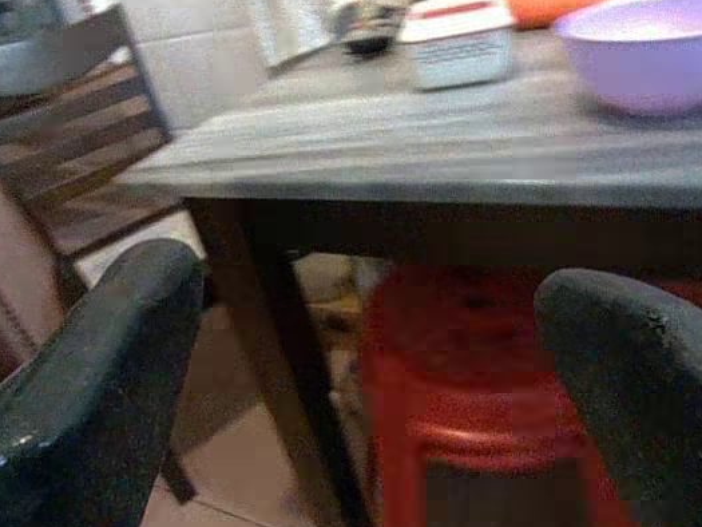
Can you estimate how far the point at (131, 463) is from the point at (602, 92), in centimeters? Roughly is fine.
37cm
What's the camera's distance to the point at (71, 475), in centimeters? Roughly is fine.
6cm
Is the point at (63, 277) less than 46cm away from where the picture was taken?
No
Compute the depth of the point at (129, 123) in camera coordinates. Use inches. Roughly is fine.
44in
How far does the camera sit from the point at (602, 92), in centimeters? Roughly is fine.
36cm
